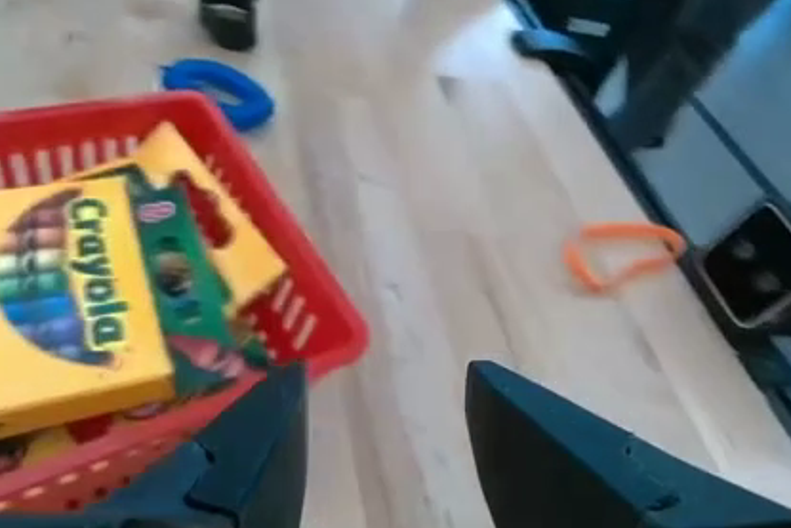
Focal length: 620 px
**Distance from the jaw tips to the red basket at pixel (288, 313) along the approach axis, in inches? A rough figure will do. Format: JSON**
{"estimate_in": 3}

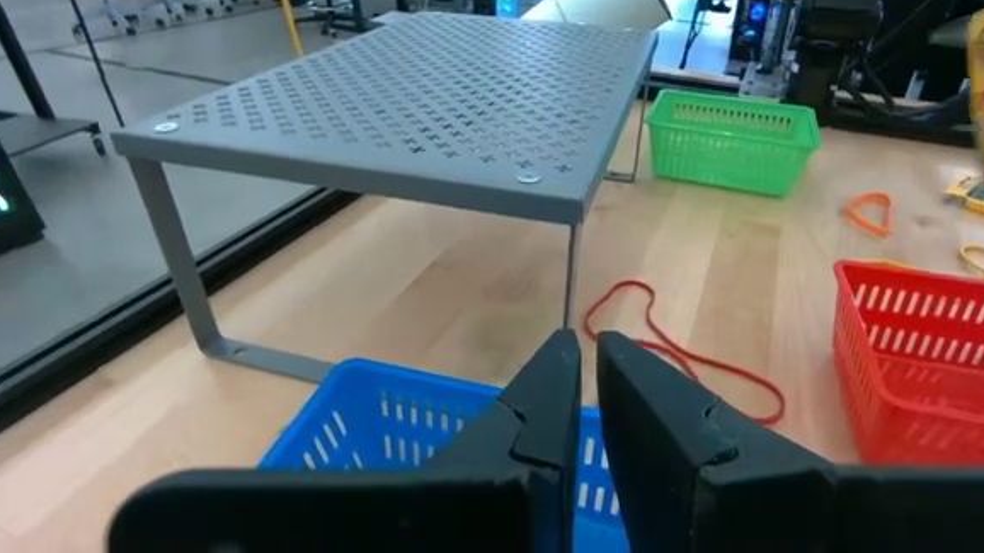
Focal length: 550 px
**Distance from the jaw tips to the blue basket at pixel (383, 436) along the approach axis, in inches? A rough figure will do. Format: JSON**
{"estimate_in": 4}

